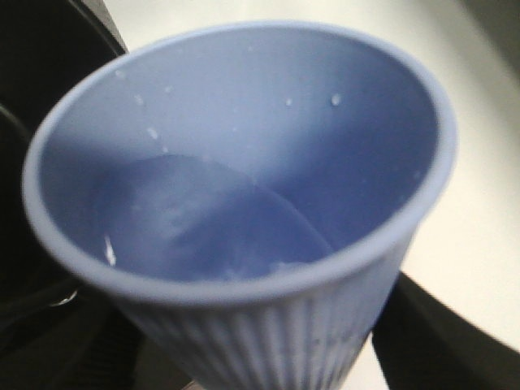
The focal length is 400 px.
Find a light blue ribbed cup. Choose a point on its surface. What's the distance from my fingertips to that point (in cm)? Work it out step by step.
Where the fingertips would meet: at (265, 294), depth ≈ 11.7 cm
Light blue ribbed cup: at (268, 333), depth ≈ 6.3 cm
Forward = object depth - fingertip depth = 6.3 - 11.7 = -5.4 cm
Right of the fingertips ≈ 0.0 cm
Down from the fingertips ≈ -0.9 cm
Straight-line distance = √(forward² + right² + down²) = √((-5.4)² + 0.0² + (-0.9)²) = 5.5 cm
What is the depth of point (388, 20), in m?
0.342
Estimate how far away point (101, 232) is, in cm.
9.5
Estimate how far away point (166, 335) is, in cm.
7.1
